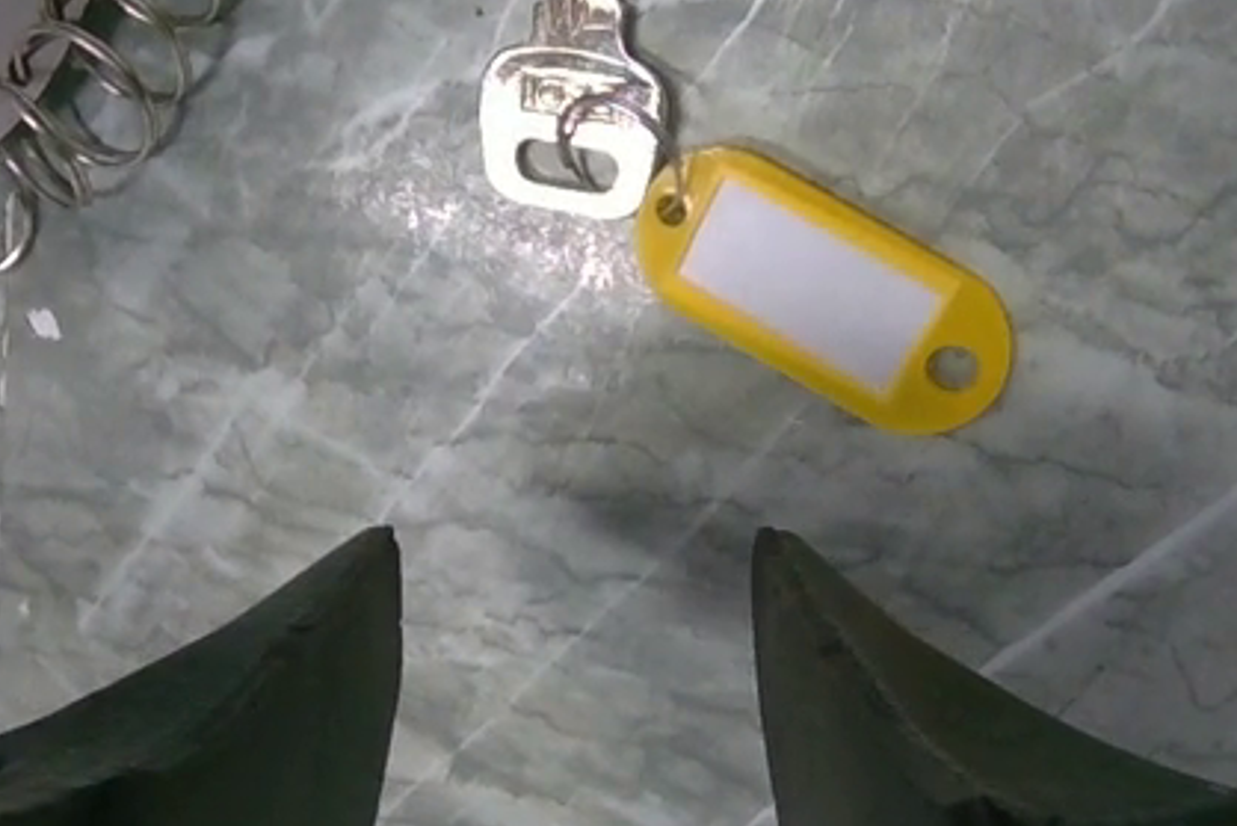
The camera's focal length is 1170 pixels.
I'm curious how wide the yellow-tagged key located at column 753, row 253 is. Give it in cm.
2.2 centimeters
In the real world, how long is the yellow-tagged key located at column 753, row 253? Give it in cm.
4.9 centimeters
